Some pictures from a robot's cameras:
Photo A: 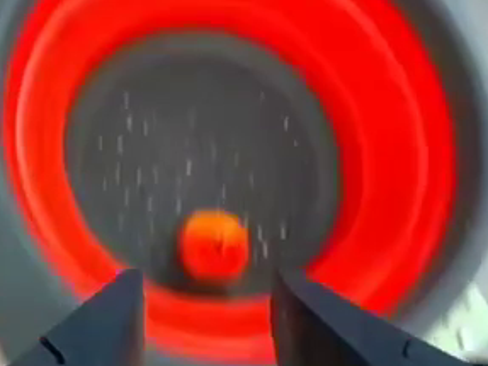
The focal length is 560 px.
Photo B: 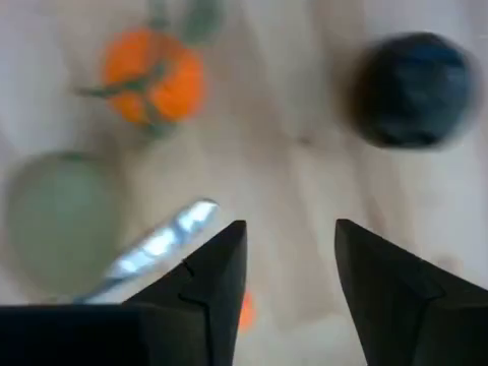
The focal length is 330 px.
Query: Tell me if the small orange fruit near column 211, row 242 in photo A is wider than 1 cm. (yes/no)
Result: Yes
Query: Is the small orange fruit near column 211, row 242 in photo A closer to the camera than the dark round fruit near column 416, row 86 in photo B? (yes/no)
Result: No
